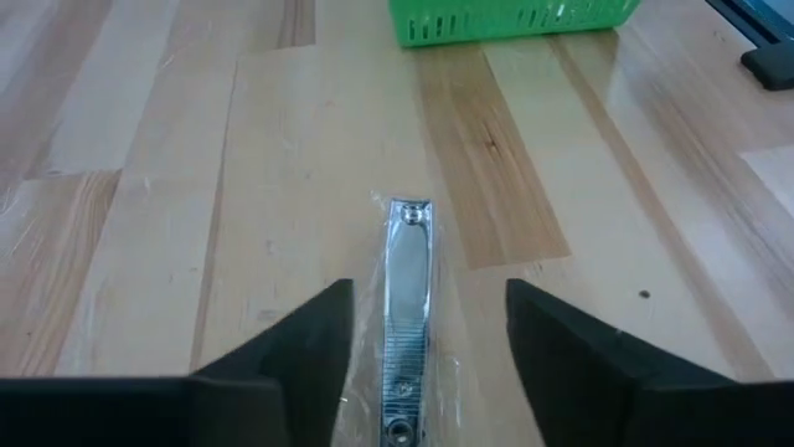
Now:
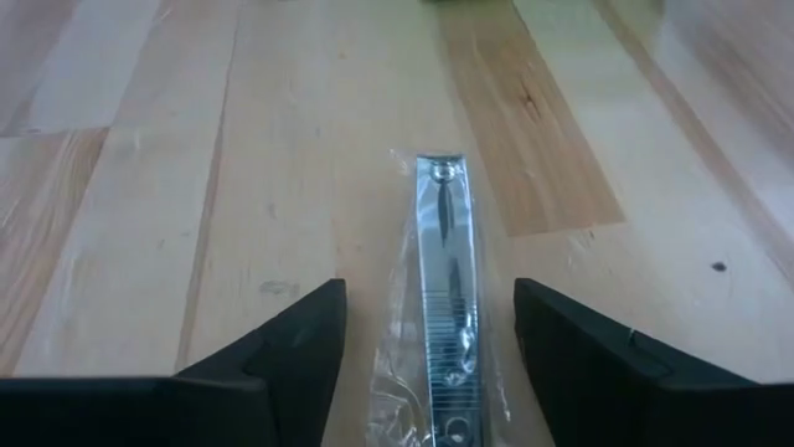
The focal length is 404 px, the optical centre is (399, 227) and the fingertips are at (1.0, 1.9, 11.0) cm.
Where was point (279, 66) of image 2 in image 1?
[274, 114]
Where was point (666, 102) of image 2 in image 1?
[612, 149]
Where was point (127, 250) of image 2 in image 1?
[142, 283]
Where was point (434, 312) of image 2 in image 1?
[393, 334]
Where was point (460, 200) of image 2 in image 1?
[424, 240]
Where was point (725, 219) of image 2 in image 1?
[653, 253]
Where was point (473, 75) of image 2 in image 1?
[444, 121]
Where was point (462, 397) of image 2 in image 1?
[408, 406]
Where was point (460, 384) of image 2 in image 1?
[407, 395]
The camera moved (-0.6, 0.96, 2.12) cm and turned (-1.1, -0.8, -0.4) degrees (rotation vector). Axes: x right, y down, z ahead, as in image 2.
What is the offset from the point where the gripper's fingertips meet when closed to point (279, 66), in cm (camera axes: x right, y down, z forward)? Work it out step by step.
Match in image 1: (274, 114)
Lens distortion: small
Without the rotation = (274, 114) rotated by (1.1, 0.8, 0.4) degrees = (280, 105)
Shift in y = 105 - 66 = 39 px
Pixels from centre = 105 - 227 = -122 px
Depth = (focal length × move down - pixels from centre × move ahead) / shift = (404 × 0.96 - (-122) × 2.12) / 39 = (387.84 - (-258.64)) / 39 = 646.48 / 39 = 16.6 cm
Right of the camera = (x - centre x) × depth / focal length = (279 - 399) × 16.6 / 404 = -4.9 cm
Down from the camera = (y - centre y) × depth / focal length = (66 - 227) × 16.6 / 404 = -6.6 cm
From the fingertips = (right, down, depth) - fingertips = (-4.9, -6.6, 16.6) - (1.0, 1.9, 11.0) = (-5.9, -8.5, 5.6) cm
Between the fingers? no
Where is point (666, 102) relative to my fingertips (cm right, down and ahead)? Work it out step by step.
Match in image 1: (612, 149)
Lens distortion: small
Without the rotation = (612, 149) rotated by (1.1, 0.8, 0.4) degrees = (621, 142)
Shift in x = 621 - 666 = -45 px
Pixels from centre = 621 - 399 = 222 px
Depth = (focal length × move right - pixels from centre × move ahead) / shift = (404 × (-0.6) - 222 × 2.12) / (-45) = (-242.4 - 470.64) / (-45) = -713.04 / (-45) = 15.8 cm
Right of the camera ≈ 10.6 cm
Down from the camera ≈ -5.0 cm
From the fingertips = (right, down, depth) - fingertips = (10.6, -5.0, 15.8) - (1.0, 1.9, 11.0) = (9.6, -6.9, 4.8) cm
Between the fingers? no
